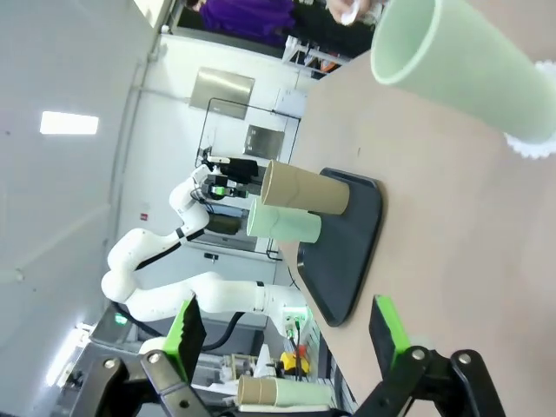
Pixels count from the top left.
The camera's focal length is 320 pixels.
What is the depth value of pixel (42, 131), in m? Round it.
Depth: 1.87 m.
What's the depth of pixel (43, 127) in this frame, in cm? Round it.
188 cm or so.
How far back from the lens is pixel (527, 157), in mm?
217 mm or so.
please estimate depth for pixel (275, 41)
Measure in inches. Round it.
Maybe 93 in.
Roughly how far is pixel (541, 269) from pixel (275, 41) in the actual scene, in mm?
Just about 2668 mm.
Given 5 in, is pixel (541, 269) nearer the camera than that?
no
